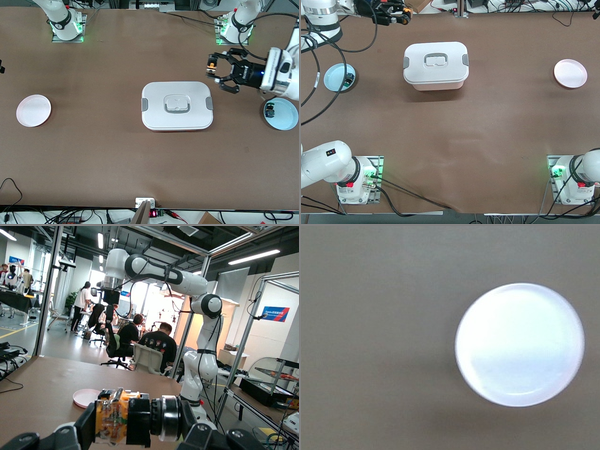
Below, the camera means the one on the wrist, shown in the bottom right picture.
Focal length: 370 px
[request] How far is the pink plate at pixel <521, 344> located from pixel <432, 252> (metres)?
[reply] 0.192
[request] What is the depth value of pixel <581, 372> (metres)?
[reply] 0.562
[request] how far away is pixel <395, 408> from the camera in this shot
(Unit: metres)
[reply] 0.586
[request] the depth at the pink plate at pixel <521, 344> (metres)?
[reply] 0.558
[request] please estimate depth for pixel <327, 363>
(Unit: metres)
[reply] 0.583
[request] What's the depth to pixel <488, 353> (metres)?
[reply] 0.561
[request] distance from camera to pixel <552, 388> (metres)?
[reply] 0.555
